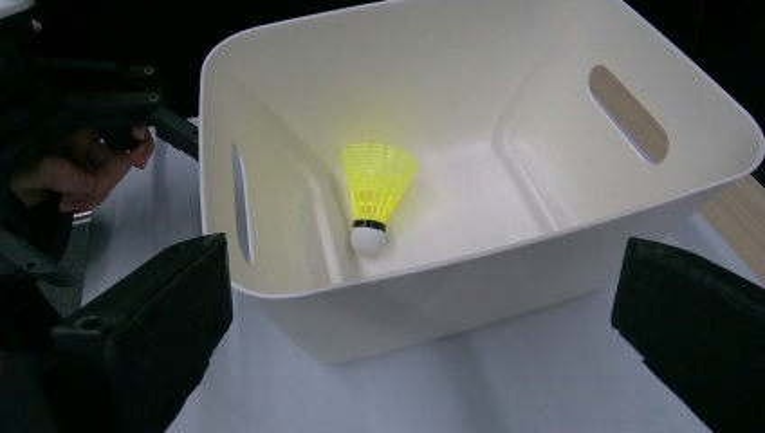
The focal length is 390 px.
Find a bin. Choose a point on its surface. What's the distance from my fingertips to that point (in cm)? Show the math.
Where the fingertips would meet: pixel (412, 239), depth ≈ 11.2 cm
Bin: pixel (470, 271), depth ≈ 16.4 cm
Forward = object depth − fingertip depth = 16.4 − 11.2 = 5.2 cm
Right of the fingertips ≈ 2.8 cm
Down from the fingertips ≈ 1.7 cm
Straight-line distance = √(forward² + right² + down²) = √(5.2² + 2.8² + 1.7²) = 6.1 cm
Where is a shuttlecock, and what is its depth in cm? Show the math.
Position in the image: (377, 192)
Opposite edges: (379, 145), (379, 249)
Span in the image = 249 − 145 = 104 px
Physical span ≈ 8.5 cm
Depth = focal length × physical span ÷ span in the image = 390 × 8.5 ÷ 104 = 31.9 cm
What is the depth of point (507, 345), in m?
0.277
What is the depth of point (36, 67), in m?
0.222
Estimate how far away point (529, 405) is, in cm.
25.6
